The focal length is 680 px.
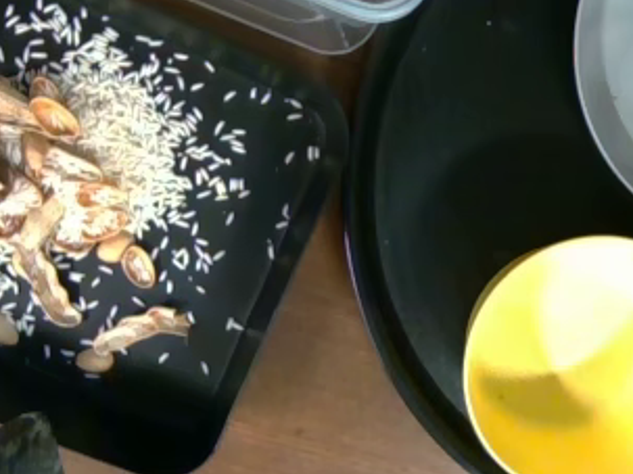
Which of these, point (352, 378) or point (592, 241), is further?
point (352, 378)

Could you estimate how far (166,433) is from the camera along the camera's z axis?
336 millimetres

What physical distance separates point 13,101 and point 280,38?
0.120m

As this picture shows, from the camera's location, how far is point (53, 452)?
100 millimetres

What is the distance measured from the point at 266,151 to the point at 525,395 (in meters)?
0.177

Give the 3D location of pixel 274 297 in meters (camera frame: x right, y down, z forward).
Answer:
(-0.019, 0.028, 0.328)

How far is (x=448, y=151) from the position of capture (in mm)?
325

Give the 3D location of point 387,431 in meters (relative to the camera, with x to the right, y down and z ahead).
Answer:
(0.037, 0.098, 0.346)

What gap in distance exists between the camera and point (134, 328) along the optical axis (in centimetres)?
33.3

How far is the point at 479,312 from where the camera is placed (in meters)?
0.305

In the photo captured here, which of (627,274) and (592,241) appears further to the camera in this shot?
(627,274)

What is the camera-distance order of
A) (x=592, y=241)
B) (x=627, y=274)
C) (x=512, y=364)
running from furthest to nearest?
(x=512, y=364), (x=627, y=274), (x=592, y=241)

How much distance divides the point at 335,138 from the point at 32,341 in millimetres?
170

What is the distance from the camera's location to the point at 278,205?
32.6 centimetres

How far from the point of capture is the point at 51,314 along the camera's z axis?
1.090 ft

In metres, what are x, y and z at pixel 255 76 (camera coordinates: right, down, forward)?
(-0.027, -0.075, 0.317)

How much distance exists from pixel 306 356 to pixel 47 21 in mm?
195

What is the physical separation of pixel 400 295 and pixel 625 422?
125mm

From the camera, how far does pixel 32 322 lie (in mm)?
334

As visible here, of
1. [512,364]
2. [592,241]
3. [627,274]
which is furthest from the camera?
[512,364]

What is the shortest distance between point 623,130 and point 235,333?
21.4 centimetres

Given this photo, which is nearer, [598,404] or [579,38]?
[579,38]

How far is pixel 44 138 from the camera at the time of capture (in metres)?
0.315
